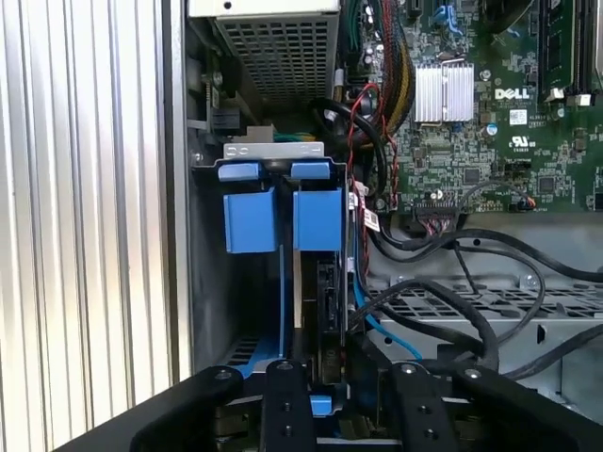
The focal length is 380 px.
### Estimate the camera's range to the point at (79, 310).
13.1 inches.

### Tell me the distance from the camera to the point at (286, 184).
6.8 inches.

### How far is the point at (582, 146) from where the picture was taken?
11.2 inches.

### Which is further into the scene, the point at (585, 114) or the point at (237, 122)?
The point at (585, 114).

